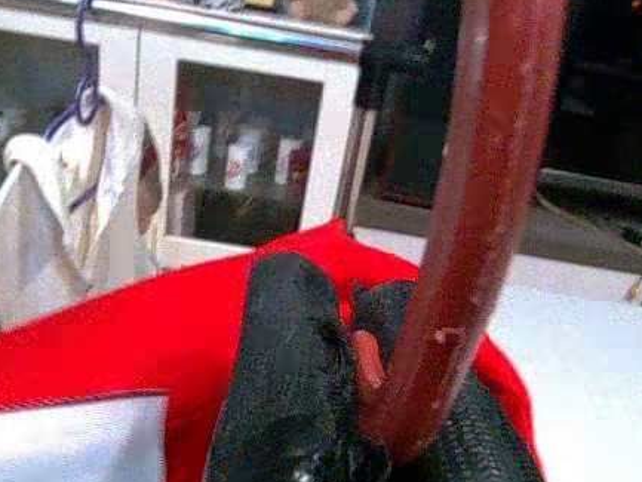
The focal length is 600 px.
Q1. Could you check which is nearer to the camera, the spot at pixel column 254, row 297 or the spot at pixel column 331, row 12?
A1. spot at pixel column 254, row 297

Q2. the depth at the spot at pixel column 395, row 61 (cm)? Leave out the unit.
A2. 47.0

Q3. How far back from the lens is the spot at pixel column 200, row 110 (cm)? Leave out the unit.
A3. 96.3

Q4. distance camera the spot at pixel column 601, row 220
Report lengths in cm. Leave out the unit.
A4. 109.9

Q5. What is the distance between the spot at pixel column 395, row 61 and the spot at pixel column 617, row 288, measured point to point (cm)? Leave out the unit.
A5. 73.8

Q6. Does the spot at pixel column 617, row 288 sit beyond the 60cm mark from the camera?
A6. Yes.

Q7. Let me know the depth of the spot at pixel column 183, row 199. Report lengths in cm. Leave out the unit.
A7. 100.6

